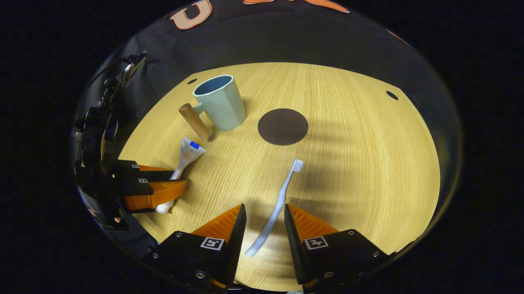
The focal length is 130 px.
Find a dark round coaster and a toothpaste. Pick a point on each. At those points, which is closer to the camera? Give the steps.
Dark round coaster: pixel (283, 123), depth ≈ 21.0 cm
Toothpaste: pixel (191, 150), depth ≈ 18.9 cm
Depths: 18.9 < 21.0
Closer to the camera: toothpaste
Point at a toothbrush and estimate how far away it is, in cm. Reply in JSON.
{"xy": [254, 249], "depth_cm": 11.5}
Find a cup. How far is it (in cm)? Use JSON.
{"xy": [217, 94], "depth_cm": 15.2}
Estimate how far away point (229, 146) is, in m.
0.20
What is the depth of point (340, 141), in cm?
17.9
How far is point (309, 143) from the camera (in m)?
0.19
